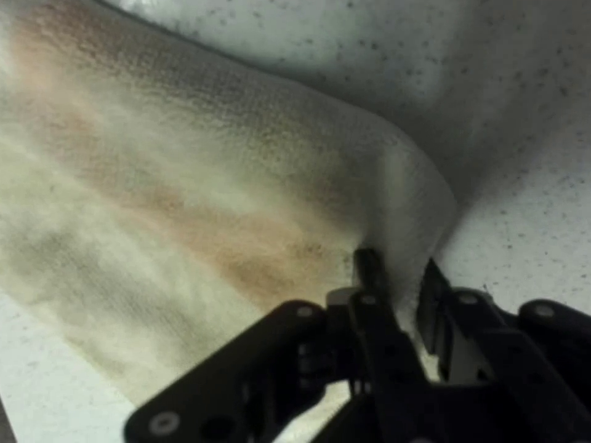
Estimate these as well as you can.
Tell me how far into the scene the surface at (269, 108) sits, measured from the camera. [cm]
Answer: 14.2 cm
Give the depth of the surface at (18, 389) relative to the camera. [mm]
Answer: 236 mm
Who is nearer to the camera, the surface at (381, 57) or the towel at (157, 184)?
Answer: The surface at (381, 57)
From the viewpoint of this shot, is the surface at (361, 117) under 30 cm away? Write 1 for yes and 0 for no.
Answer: 1
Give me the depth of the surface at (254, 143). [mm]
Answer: 147 mm
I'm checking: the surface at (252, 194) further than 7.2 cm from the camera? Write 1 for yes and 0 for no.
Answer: 1
